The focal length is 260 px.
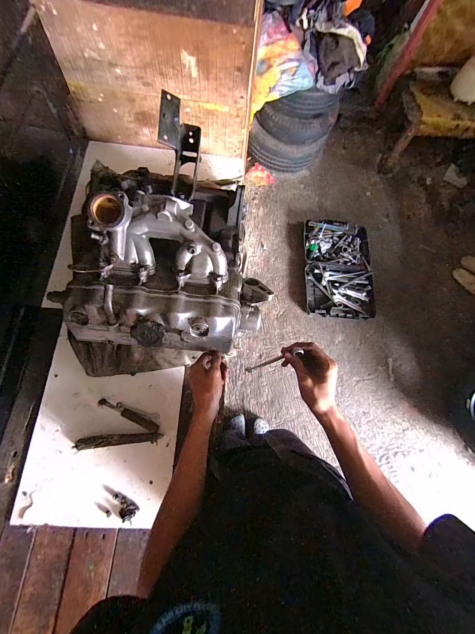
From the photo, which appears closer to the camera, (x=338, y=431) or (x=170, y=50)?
(x=338, y=431)

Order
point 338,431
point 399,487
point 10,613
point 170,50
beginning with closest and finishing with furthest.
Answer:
point 338,431
point 10,613
point 170,50
point 399,487

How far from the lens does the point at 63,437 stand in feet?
2.10

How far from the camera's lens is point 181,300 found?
47.3cm

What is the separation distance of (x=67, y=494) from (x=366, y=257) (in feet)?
5.66

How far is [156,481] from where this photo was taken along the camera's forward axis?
0.64 meters

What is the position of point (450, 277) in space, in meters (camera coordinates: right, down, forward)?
(1.355, -0.249, 1.652)

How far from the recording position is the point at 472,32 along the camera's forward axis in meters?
1.48

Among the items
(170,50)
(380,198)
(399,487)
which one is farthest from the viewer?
(380,198)

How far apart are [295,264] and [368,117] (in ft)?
4.26

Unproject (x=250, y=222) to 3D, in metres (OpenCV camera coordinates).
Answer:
(0.079, -0.596, 1.636)

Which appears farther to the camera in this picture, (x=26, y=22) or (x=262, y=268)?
(x=262, y=268)

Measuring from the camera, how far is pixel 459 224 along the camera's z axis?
1823mm

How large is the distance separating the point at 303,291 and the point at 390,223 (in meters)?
0.82

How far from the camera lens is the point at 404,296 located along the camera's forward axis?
157.1cm

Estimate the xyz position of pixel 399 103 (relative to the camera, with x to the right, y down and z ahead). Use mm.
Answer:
(1033, -1359, 1666)

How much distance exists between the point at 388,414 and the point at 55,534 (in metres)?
1.46

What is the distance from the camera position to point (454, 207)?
180.9 centimetres

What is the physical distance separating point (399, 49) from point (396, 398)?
2.21 metres

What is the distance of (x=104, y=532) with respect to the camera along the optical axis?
1.957 ft

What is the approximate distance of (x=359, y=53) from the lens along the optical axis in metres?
1.25

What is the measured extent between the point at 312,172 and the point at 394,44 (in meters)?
1.03

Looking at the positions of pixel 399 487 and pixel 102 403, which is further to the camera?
pixel 399 487
